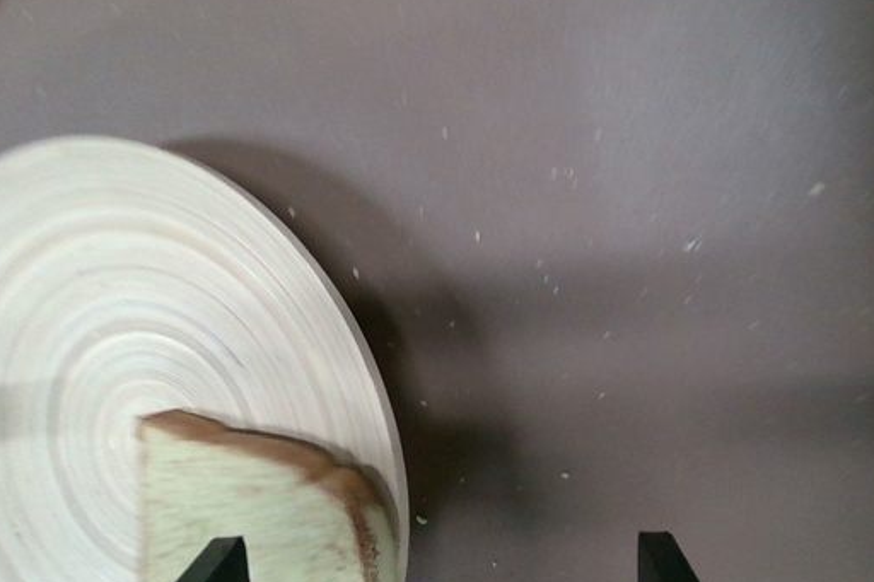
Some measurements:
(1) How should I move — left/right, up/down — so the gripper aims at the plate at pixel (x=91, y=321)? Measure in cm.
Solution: 18.6 cm left, 3.3 cm up
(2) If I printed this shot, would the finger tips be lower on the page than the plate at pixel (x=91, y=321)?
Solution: yes
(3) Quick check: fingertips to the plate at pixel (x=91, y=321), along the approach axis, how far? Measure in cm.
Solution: 17.2 cm
